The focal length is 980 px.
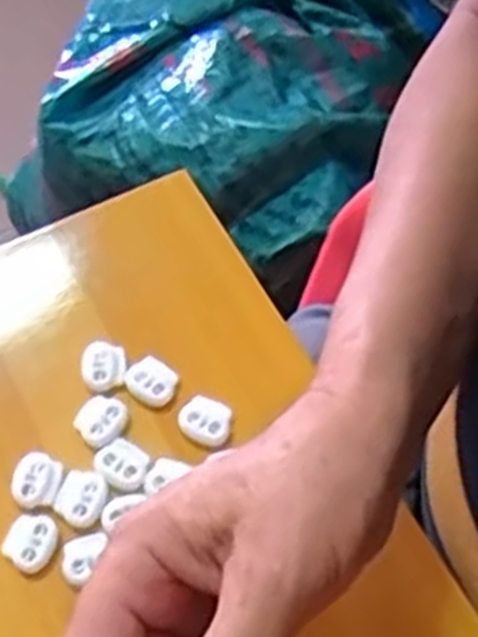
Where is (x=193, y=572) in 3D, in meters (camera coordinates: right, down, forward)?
(-0.015, 0.079, 0.310)

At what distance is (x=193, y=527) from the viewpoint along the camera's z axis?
12.10 inches

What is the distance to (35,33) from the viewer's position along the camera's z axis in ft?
4.719

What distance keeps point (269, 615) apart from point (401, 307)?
123 millimetres

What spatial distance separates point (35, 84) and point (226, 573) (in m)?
1.325

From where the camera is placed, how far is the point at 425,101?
0.420 m

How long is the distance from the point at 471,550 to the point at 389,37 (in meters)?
0.603

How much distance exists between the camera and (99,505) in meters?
0.403

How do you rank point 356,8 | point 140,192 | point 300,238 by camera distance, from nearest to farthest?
point 140,192
point 300,238
point 356,8

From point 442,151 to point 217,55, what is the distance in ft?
1.505

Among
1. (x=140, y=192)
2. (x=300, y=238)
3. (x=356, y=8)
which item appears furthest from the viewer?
(x=356, y=8)

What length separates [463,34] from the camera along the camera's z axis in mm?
427

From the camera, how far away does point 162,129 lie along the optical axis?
2.602 feet

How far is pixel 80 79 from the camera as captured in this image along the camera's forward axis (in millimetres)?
831

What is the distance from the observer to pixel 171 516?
311 millimetres

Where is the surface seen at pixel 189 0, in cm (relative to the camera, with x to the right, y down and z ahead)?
(-4.4, -28.4, 85.5)

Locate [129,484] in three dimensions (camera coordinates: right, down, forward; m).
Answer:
(-0.046, 0.068, 0.408)

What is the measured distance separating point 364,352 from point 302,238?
0.437 metres

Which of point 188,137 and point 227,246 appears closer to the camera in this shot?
point 227,246

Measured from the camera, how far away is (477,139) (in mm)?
397

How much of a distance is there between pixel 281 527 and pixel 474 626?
0.482 ft

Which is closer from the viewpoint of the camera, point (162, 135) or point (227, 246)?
point (227, 246)

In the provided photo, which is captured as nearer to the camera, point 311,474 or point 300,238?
point 311,474
